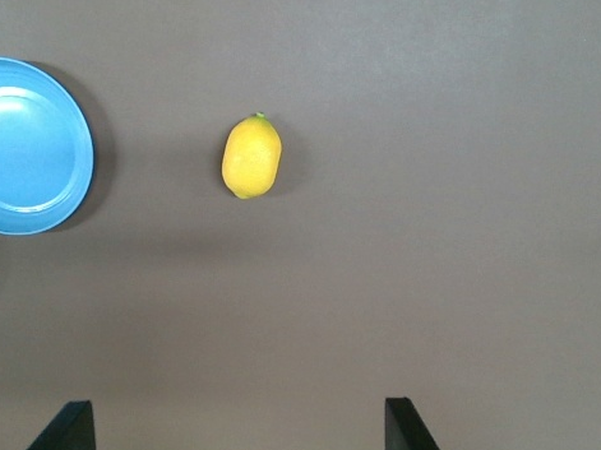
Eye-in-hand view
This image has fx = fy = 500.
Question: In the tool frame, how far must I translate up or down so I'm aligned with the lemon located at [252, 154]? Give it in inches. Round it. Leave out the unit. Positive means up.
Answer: 4

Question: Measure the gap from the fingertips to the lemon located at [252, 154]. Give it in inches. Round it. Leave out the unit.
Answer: 15

